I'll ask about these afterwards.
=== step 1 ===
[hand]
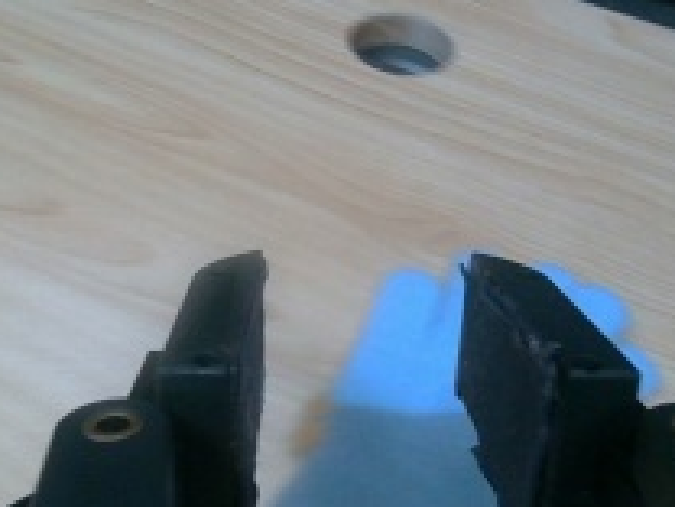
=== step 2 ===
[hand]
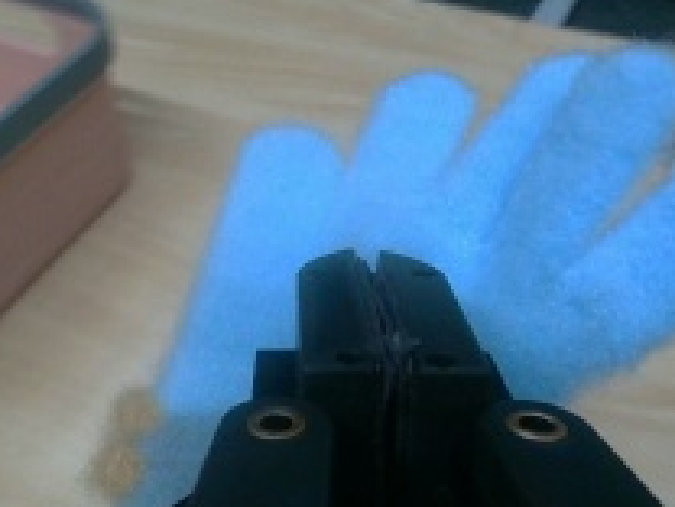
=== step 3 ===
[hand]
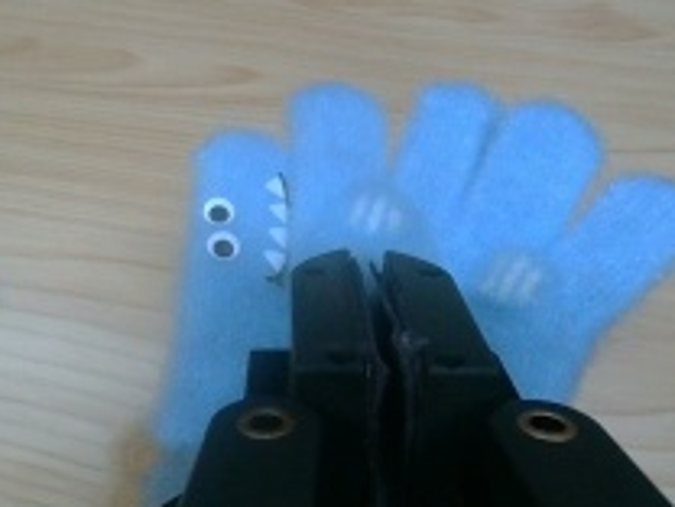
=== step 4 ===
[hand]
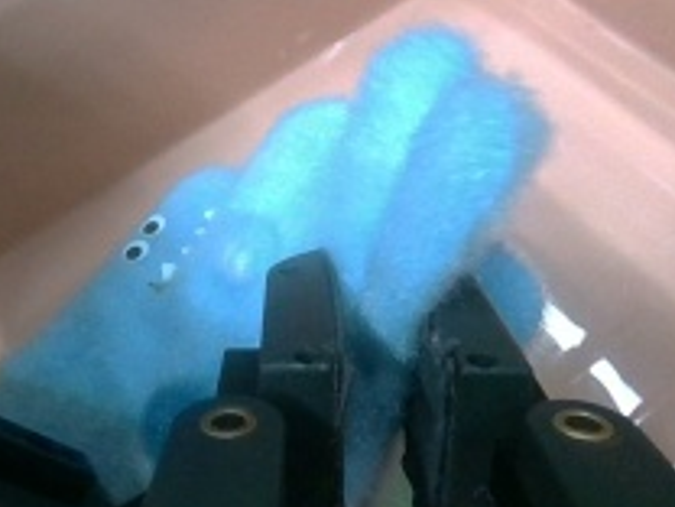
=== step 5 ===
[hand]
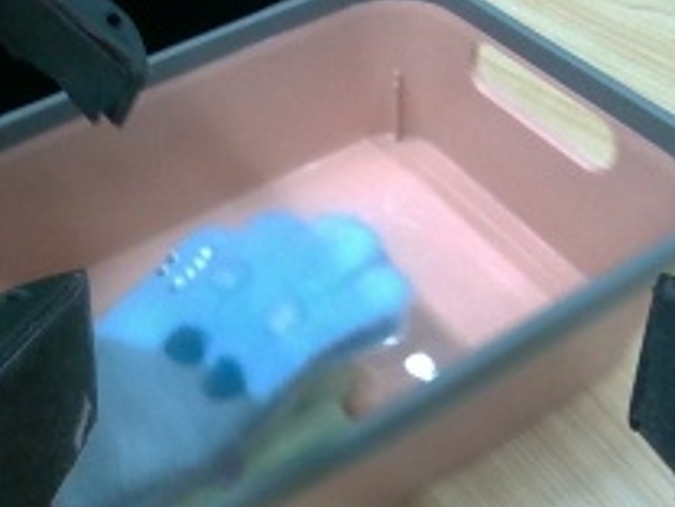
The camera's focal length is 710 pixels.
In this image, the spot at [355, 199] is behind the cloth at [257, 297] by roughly 12.9 centimeters.
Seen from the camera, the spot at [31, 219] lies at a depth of 30.3 centimeters.
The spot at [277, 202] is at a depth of 35.6 centimeters.
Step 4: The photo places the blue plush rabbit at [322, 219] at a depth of 10.2 centimeters.
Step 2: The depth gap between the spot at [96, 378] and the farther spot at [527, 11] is 130.9 centimeters.
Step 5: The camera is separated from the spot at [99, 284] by 32.8 centimeters.
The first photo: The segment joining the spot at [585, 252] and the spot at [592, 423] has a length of 19.9 centimeters.
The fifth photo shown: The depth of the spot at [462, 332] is 29.4 centimeters.
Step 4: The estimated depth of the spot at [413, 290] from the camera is 8.9 centimeters.
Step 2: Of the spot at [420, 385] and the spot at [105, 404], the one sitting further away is the spot at [105, 404].
